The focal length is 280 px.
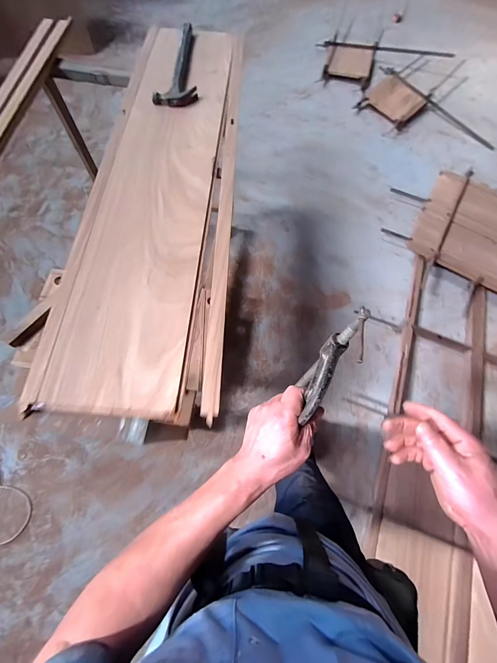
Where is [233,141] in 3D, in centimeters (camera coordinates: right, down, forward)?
(-4.5, -55.3, 82.9)

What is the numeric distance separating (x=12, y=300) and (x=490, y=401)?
94.12 inches

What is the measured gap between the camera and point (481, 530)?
0.925 ft

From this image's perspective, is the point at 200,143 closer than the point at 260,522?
No

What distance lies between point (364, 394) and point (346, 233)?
880mm

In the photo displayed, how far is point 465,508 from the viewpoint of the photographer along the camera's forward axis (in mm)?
284

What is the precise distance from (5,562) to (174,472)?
0.639 m

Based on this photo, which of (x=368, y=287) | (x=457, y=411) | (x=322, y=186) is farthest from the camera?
(x=322, y=186)

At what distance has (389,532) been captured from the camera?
3.454 ft

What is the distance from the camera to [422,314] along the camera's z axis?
1.482m

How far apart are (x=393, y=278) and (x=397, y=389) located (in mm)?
629

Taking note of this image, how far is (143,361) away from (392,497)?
105.9cm

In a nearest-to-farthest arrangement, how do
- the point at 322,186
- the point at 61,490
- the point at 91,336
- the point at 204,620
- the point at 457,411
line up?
the point at 204,620 < the point at 91,336 < the point at 61,490 < the point at 457,411 < the point at 322,186

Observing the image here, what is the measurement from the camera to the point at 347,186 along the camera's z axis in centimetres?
178.5

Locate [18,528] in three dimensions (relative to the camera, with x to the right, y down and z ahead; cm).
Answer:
(-87.1, 74.5, 107.8)

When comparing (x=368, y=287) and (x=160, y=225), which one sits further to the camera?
(x=368, y=287)

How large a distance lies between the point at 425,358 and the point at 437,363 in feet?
0.190

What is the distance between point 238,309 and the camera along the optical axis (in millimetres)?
1463

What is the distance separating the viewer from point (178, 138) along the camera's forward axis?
82.8cm

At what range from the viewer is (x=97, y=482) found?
1.172 m

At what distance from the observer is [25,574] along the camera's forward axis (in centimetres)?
102.6

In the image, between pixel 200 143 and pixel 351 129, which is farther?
pixel 351 129

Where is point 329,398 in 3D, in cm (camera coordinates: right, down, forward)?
(37.9, 31.6, 133.1)
